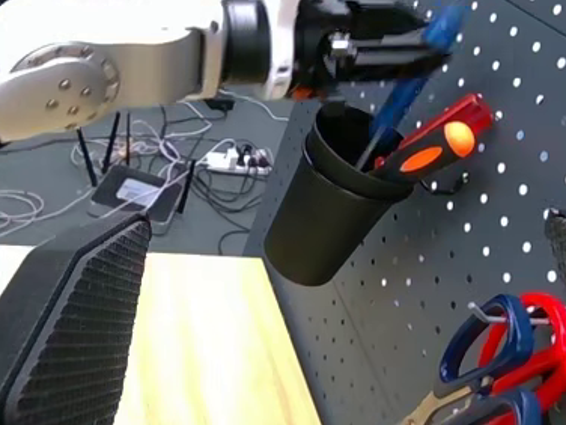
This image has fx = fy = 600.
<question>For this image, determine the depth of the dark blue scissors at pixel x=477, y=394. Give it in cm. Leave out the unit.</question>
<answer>30.4</answer>
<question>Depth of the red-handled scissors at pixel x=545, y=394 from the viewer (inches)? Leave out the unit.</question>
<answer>10.6</answer>
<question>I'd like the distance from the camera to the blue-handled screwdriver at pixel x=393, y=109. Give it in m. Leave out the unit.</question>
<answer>0.372</answer>
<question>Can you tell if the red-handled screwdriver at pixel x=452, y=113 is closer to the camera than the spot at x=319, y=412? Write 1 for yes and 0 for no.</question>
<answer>1</answer>
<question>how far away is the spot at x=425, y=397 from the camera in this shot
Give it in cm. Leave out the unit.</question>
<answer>40.1</answer>
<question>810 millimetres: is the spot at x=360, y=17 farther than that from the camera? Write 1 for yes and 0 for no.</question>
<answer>0</answer>
